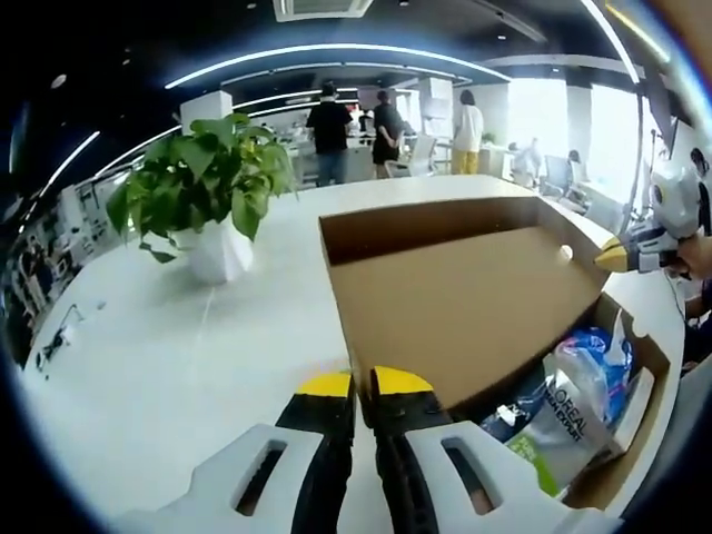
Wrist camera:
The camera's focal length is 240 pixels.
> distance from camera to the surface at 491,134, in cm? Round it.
403 centimeters.
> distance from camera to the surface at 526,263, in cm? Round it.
21 centimeters.
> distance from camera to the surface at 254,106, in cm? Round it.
462 centimeters.
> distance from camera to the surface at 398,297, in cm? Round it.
18 centimeters.
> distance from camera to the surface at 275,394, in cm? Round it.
21 centimeters.
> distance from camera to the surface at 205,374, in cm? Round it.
22 centimeters.
